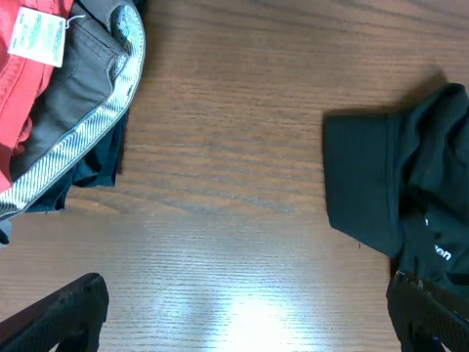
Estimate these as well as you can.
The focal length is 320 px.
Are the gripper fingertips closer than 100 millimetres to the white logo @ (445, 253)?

No

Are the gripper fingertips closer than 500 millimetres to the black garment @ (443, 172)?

Yes

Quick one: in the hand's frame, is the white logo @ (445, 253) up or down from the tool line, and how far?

Down by 134 millimetres

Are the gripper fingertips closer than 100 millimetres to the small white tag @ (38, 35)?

No

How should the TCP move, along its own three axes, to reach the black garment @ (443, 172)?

Right by 193 millimetres / down by 63 millimetres / forward by 213 millimetres

